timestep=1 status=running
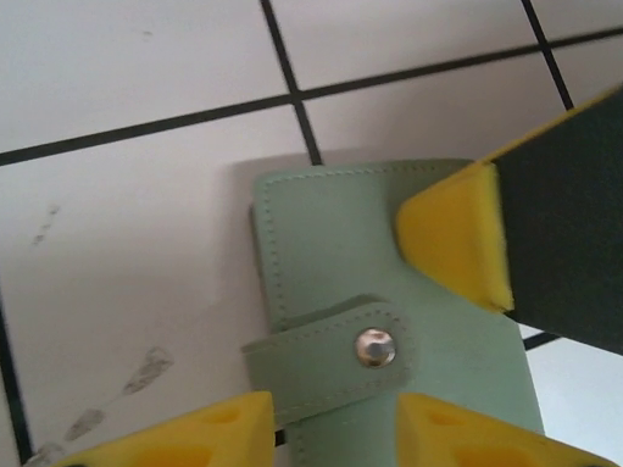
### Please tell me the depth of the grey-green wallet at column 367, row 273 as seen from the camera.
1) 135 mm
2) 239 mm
1

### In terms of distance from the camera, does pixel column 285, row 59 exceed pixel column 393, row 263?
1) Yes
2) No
1

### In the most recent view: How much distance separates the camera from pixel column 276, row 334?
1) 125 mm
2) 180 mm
1

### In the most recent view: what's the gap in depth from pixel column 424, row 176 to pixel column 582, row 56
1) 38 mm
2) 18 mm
1

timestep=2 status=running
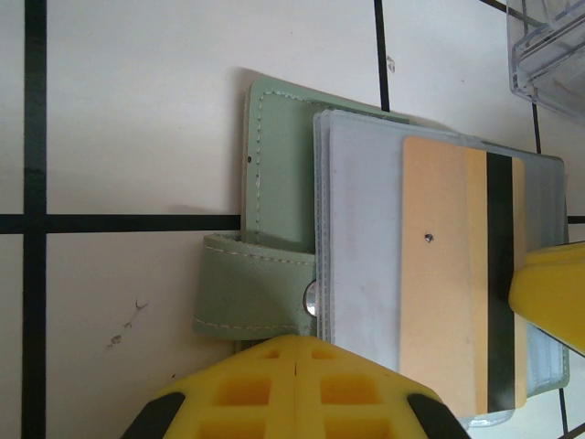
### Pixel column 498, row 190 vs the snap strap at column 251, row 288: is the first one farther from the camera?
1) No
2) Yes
2

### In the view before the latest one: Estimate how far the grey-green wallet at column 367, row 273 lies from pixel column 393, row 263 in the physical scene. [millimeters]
8 mm

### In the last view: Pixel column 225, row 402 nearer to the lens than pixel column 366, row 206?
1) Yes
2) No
1

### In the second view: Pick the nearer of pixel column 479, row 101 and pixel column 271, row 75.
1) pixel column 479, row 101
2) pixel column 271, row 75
2

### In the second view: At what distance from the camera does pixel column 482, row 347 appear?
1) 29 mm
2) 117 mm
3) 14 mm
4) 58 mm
2

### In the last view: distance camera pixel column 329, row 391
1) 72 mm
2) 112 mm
1

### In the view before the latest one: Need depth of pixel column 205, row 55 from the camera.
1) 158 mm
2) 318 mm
1

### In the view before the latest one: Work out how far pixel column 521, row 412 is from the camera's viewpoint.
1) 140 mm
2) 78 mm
1

